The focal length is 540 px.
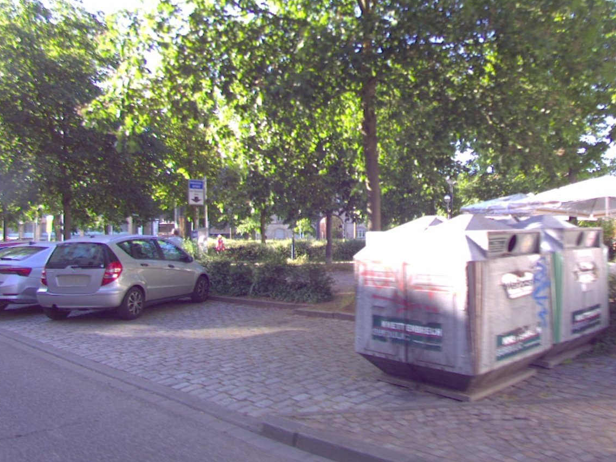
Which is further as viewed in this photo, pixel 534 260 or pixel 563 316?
pixel 563 316

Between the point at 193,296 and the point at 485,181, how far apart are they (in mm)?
30998

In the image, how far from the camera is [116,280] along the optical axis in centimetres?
1038

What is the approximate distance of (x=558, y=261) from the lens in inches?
211

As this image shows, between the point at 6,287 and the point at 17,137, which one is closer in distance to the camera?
the point at 6,287

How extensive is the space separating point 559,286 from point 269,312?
23.3ft

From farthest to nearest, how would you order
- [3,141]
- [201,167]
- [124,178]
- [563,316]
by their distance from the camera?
[201,167]
[124,178]
[3,141]
[563,316]

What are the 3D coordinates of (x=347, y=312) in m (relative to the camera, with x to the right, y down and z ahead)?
(0.72, 1.42, 9.68)

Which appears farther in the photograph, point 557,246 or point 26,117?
point 26,117

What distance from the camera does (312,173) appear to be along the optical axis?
12.6 meters

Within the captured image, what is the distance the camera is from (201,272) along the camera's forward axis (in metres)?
13.3

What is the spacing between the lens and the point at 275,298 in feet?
39.9

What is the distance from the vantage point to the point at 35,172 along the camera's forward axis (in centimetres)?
1874

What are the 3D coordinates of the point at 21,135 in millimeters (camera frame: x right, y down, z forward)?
(-9306, -3060, 19382)

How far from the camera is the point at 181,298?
12.5 meters

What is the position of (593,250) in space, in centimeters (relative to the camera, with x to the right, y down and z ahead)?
(334, 22, 596)

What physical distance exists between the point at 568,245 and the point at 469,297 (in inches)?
73.6

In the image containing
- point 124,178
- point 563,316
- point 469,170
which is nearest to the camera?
point 563,316

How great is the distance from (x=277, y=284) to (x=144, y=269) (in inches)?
113

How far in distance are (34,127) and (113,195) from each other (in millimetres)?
3625

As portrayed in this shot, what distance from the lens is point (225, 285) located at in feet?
44.8

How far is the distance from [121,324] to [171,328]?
1.13 m

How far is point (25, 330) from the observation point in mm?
10633
